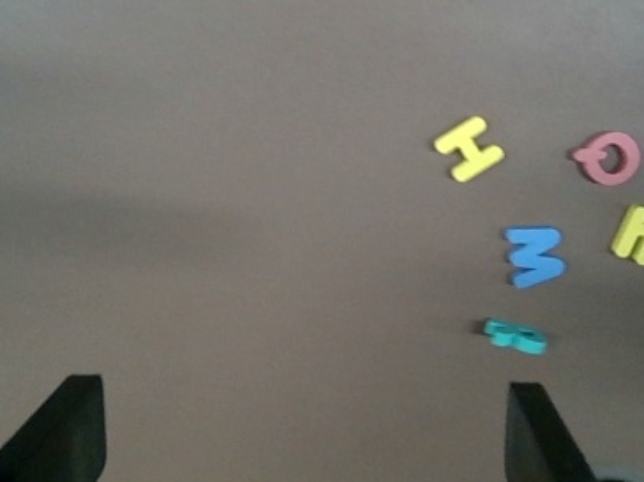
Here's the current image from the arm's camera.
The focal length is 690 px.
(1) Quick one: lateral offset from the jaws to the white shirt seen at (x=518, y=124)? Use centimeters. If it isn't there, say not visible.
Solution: not visible
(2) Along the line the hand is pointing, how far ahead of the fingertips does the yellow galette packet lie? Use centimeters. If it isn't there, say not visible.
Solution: not visible
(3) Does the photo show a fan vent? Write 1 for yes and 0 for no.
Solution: 0
(4) Give a pixel on the teal letter, and its distance along the optical axis in centimeters. If it isn't there, say not visible.
Solution: (x=514, y=336), 41.9 cm
